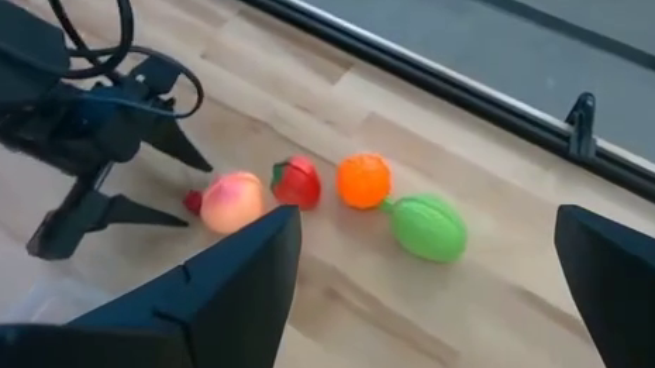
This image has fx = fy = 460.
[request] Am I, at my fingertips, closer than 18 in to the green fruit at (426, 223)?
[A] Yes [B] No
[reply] [A] Yes
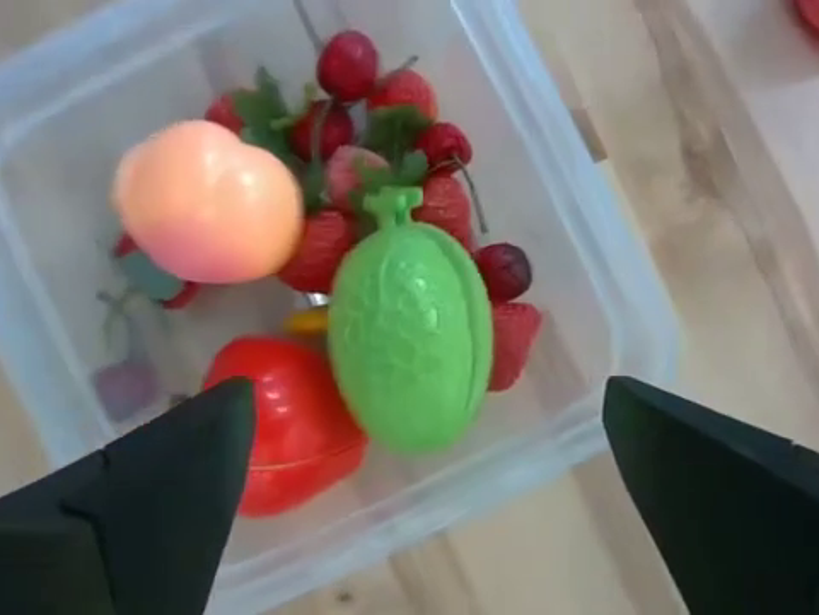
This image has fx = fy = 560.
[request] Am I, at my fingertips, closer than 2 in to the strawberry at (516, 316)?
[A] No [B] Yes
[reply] [A] No
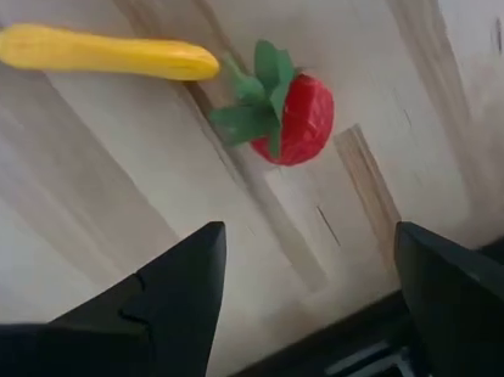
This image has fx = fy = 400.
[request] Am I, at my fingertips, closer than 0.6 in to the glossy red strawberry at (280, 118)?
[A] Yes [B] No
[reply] [B] No
